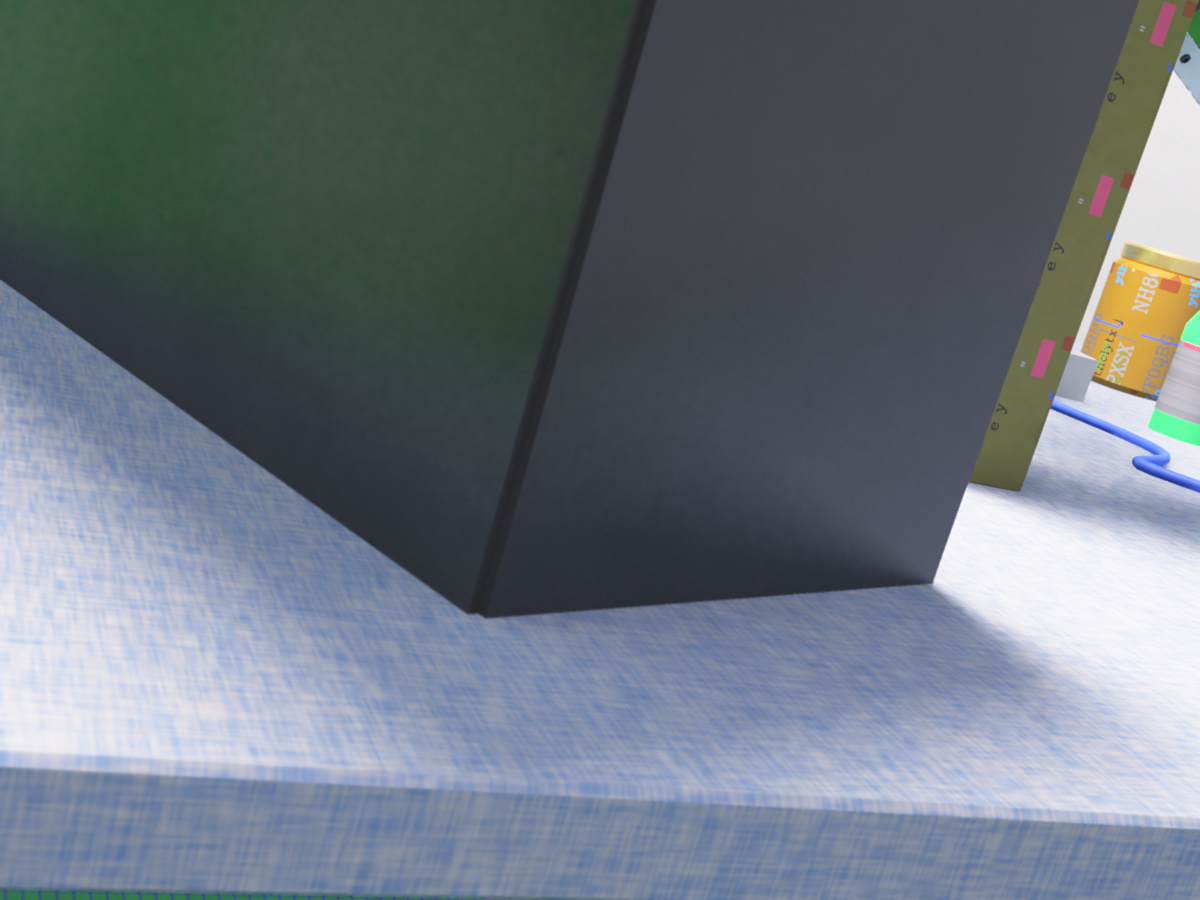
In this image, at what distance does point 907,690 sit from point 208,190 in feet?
0.842

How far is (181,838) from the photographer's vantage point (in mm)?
266

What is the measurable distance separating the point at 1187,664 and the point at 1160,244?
117.00 inches

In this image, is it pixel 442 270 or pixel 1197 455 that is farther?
pixel 1197 455

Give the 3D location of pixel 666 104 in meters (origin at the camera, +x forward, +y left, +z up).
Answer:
(0.345, -0.015, 0.081)

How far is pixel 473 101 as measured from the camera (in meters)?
0.370

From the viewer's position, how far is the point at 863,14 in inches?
14.99

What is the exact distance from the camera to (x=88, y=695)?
0.276 m

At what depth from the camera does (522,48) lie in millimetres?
358

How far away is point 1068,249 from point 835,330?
0.992 feet

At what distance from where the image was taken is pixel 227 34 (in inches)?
17.78

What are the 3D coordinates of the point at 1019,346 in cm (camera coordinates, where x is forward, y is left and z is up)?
(68.8, -19.5, 4.8)

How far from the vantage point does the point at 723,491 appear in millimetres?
414

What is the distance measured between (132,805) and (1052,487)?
0.585 metres

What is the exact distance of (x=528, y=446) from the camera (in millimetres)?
358

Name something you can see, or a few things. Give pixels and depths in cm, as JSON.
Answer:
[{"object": "jar", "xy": [1142, 319], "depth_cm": 125.5}]

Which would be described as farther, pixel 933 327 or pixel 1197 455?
pixel 1197 455

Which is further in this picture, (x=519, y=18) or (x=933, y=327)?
(x=933, y=327)
